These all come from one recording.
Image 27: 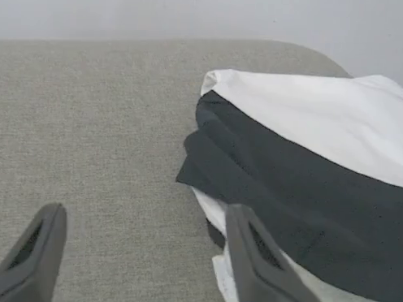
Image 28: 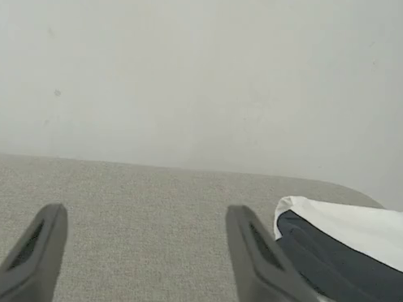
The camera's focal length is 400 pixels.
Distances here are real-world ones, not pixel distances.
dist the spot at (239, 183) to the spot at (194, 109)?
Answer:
Roughly 7.2 inches in a straight line.
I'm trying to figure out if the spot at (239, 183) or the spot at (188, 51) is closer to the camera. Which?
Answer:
The spot at (239, 183) is closer to the camera.
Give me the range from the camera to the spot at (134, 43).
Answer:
The depth is 22.5 inches.
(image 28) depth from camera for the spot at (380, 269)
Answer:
It's roughly 11.8 inches from the lens.
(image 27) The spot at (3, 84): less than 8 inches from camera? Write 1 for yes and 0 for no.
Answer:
0
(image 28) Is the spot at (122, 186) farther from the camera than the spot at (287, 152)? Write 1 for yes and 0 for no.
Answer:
0
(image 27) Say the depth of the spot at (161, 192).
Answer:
Its depth is about 9.6 inches.
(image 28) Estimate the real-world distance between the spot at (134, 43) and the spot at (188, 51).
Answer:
My estimate is 3.1 inches.
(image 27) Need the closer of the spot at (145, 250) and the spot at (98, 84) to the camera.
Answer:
It looks like the spot at (145, 250) is nearer.
